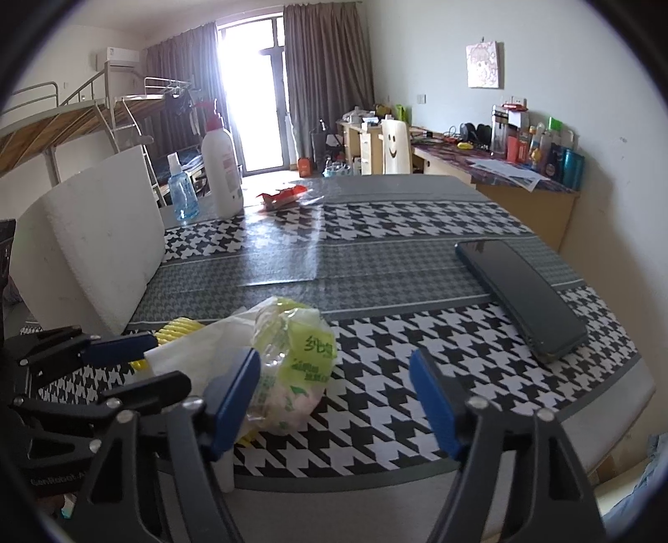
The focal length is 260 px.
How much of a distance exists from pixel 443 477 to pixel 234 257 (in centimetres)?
28.8

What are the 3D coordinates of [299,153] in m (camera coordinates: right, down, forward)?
(-0.500, -1.879, 3.305)

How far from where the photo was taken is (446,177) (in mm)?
510

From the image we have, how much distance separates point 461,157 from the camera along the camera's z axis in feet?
2.418

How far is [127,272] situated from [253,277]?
146 mm

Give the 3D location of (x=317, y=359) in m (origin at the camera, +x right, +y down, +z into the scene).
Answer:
(-0.010, 0.041, 0.137)

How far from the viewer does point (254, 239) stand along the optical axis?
1.026 feet

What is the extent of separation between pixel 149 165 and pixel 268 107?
2.190 m

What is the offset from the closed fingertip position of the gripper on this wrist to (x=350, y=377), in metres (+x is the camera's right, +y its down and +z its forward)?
(0.009, 0.023, 0.028)

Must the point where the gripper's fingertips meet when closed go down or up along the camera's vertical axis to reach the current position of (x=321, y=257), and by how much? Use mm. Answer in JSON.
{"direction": "up", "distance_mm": 64}

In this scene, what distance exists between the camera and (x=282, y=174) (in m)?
3.355

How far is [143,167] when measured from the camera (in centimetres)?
22.7

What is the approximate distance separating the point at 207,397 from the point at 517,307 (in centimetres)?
22.0

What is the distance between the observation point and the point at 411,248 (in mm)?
273

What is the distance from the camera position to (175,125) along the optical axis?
2.705 m

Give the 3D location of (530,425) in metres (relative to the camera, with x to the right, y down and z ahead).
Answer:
(0.065, 0.046, 0.056)

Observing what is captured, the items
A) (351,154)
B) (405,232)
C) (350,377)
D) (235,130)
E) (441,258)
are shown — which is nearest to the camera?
(350,377)

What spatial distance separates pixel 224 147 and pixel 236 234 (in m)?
0.142

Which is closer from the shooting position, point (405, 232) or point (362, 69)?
point (405, 232)

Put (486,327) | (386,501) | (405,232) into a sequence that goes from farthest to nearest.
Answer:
(405,232) > (486,327) > (386,501)

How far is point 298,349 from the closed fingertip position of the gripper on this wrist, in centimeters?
2.1

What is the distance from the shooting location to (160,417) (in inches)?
2.45

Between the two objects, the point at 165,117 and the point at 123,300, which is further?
the point at 165,117

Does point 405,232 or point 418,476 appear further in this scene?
point 405,232

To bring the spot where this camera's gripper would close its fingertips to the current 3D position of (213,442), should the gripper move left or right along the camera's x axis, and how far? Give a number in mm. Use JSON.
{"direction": "left", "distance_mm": 36}

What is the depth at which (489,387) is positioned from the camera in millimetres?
138

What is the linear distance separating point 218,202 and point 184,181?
0.107m
